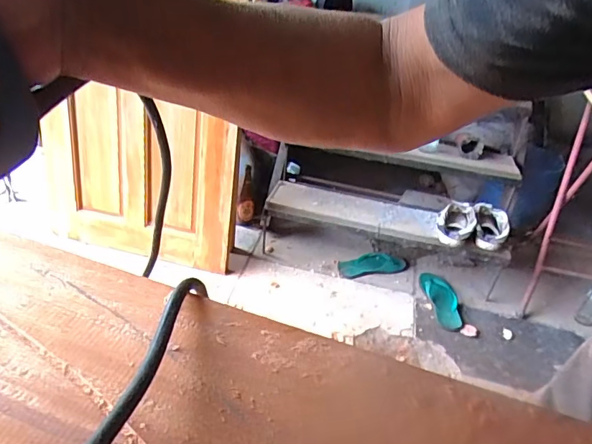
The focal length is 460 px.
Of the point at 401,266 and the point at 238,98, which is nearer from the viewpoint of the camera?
the point at 238,98

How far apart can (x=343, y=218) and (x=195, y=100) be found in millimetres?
1412

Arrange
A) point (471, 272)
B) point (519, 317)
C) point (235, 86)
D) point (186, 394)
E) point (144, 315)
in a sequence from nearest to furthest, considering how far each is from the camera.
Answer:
point (186, 394)
point (144, 315)
point (235, 86)
point (519, 317)
point (471, 272)

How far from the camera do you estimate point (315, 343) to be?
10.05 inches

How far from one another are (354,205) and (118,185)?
843 mm

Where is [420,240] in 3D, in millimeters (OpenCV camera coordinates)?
(419, 62, 1607)

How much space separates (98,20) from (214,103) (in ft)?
0.285

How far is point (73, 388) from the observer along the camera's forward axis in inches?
8.36

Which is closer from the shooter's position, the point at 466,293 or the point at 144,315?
the point at 144,315

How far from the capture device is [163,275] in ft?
4.970

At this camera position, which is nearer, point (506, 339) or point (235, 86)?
point (235, 86)

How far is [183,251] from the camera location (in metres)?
1.562

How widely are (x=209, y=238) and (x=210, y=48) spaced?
1330mm

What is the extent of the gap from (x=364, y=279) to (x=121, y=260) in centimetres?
87.1

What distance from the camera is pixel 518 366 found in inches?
56.88

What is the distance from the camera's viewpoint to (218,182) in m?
1.480

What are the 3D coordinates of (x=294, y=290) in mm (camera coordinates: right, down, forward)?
(-8, 239, 1614)

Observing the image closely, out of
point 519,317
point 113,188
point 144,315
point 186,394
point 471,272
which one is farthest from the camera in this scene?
point 471,272

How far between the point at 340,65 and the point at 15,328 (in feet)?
0.857

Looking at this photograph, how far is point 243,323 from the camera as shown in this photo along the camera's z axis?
10.25 inches

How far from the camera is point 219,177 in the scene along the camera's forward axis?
146.7 centimetres

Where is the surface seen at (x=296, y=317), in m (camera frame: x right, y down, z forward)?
(-0.001, 0.313, 1.512)

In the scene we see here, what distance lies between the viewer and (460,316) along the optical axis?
1.591 meters
